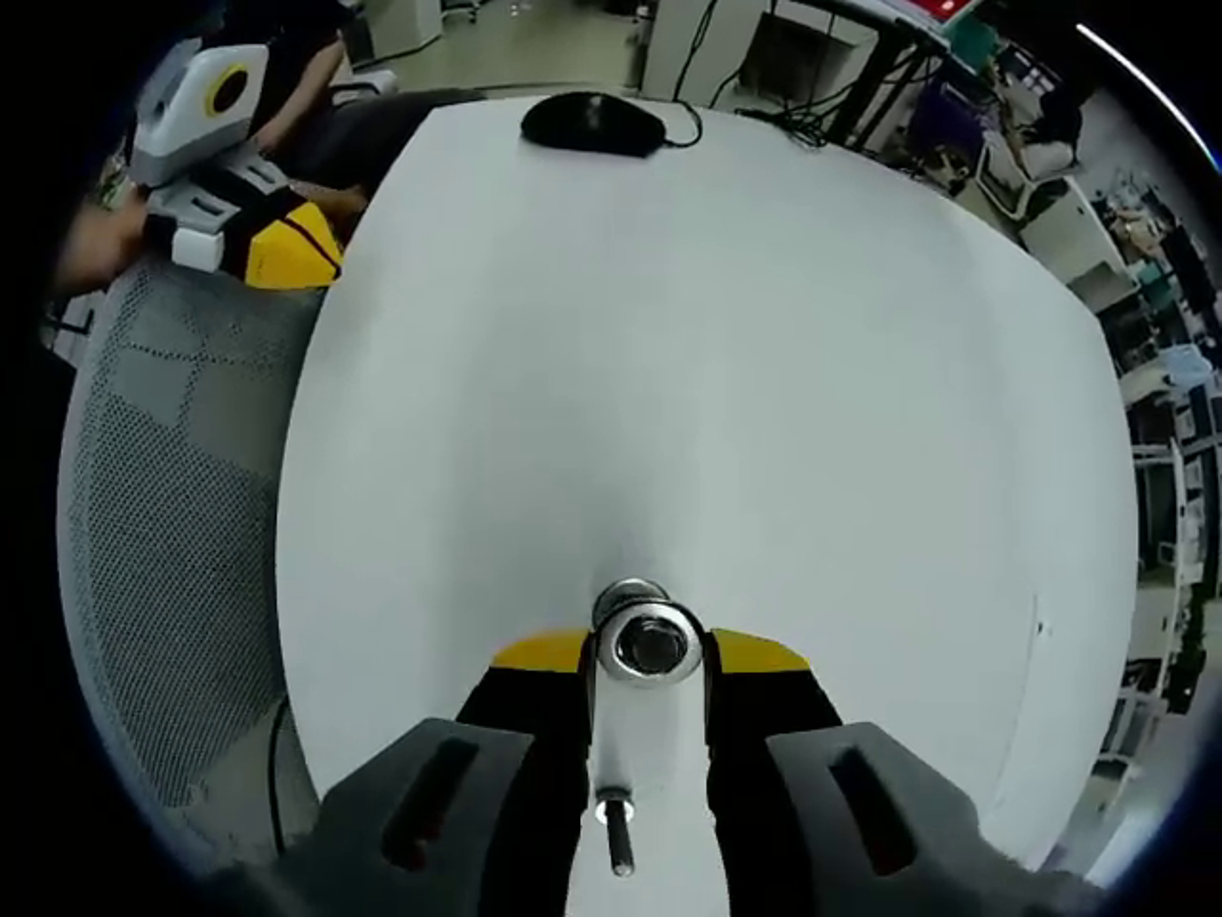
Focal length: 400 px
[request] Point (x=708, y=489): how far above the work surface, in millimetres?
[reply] 0
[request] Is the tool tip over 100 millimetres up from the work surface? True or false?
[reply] False
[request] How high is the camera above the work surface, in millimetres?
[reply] 193
